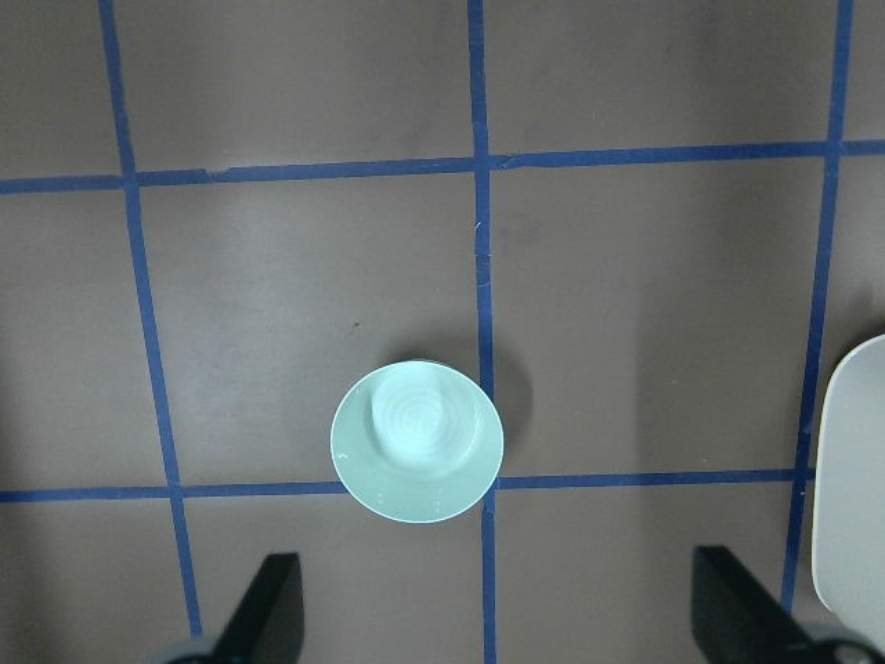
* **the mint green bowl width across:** 0.118m
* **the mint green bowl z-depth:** 0.482m
